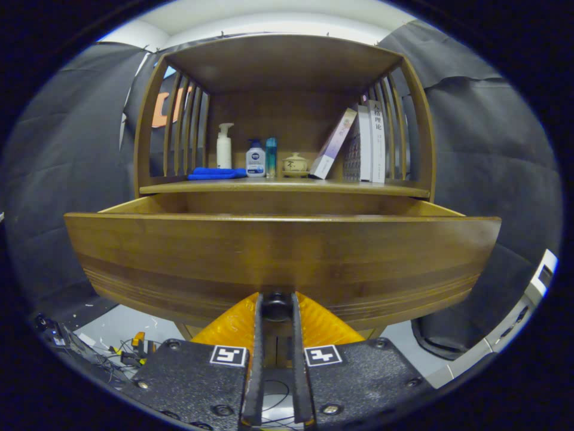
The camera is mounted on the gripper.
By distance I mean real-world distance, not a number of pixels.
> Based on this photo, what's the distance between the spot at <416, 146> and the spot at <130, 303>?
120 centimeters
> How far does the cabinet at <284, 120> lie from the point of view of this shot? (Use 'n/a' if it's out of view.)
56 centimeters
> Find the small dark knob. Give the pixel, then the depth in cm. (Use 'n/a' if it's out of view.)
<277, 305>, 12 centimeters
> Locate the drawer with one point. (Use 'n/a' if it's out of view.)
<281, 257>
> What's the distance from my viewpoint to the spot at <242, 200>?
36 centimeters
